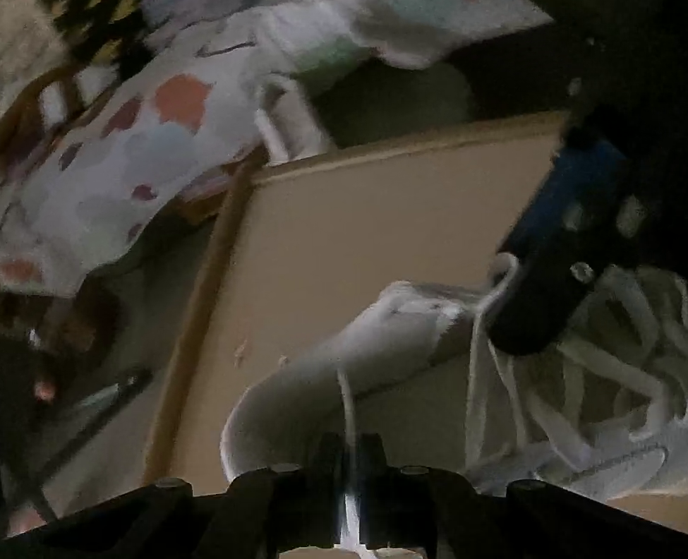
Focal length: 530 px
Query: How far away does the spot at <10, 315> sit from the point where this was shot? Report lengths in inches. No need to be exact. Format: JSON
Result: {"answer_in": 42}
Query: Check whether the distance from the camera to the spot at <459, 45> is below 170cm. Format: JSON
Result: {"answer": true}
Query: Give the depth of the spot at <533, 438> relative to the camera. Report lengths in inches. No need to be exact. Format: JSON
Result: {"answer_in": 6}
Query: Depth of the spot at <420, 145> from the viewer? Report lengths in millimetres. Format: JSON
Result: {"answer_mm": 323}
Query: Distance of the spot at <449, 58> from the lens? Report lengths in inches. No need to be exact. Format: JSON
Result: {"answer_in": 27}
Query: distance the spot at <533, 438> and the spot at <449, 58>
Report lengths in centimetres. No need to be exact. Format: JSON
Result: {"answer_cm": 65}
